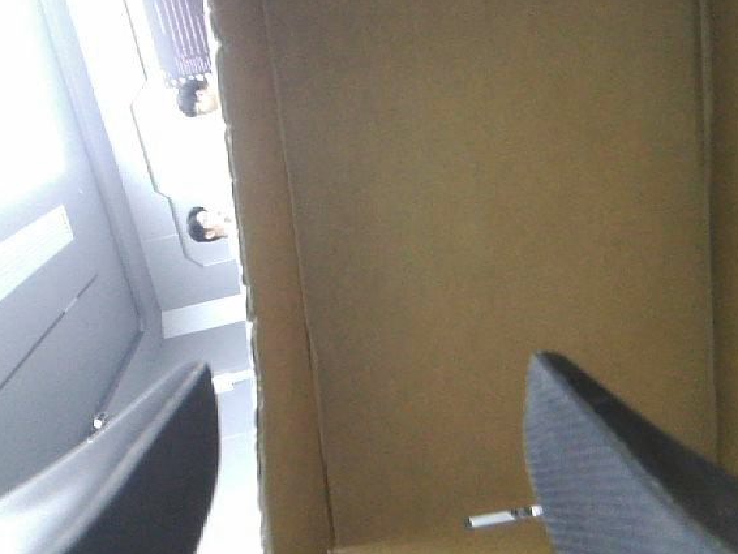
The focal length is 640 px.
1. I want to know how far pixel (82, 360) is from the camera. Give it in metres.
4.47 m, roughly.
2. Which sits in front relative to the camera, pixel (549, 390) or pixel (146, 131)?
Pixel (549, 390) is nearer.
3. For this image, is pixel (183, 269) less than 8 m away from the camera? Return a boolean.
true
4. Estimate depth: pixel (4, 372). Give it in metres.
I'd say 3.44 m.
5. Give the depth of pixel (519, 488) relative to the camera. Give it in metres.
0.24 m, roughly.
6. Compute the depth of pixel (60, 230) in camera coordinates. Give it in metres.
4.30 m or so.
